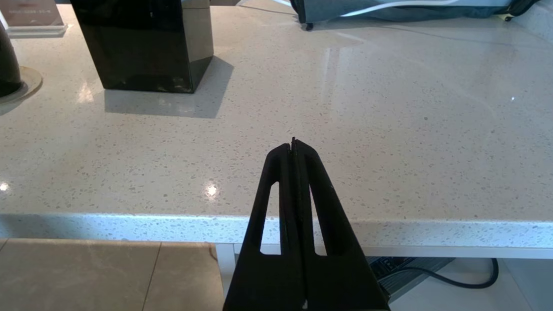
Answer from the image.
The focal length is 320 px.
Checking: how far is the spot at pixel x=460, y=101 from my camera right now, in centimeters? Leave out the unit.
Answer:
46.6
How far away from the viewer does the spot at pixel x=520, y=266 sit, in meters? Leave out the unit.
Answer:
1.163
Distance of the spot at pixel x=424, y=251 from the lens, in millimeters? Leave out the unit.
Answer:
329
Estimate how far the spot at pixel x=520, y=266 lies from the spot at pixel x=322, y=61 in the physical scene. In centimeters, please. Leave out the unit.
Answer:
115.2
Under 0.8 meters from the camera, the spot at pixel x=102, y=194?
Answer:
Yes
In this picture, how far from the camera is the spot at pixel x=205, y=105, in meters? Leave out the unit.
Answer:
0.432
